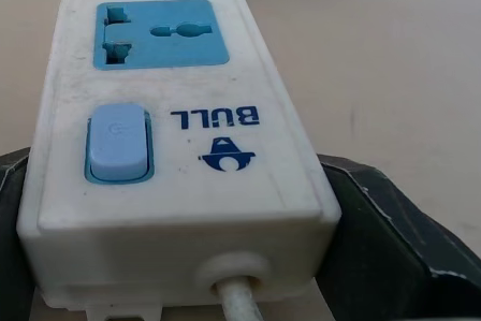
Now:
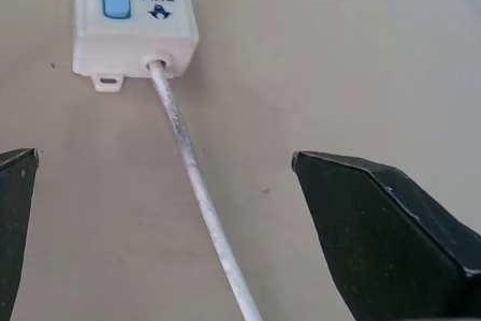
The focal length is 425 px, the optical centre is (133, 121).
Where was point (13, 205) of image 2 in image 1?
on the gripper
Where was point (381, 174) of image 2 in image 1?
on the gripper
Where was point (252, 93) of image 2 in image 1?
hidden
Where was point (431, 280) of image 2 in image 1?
on the gripper
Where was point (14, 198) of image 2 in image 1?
on the gripper
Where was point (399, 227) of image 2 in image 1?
on the gripper
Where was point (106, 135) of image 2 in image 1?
out of view
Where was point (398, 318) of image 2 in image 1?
on the gripper
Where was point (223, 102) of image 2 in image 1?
hidden
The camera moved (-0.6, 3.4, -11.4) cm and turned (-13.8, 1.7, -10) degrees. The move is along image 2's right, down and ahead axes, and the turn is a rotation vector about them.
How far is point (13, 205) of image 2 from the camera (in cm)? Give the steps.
Same point in image 1: it moves with the camera, so can't triangulate
Estimated depth ≈ 8.6 cm
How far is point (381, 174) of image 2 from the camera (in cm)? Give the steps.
Same point in image 1: it moves with the camera, so can't triangulate
Estimated depth ≈ 7.2 cm
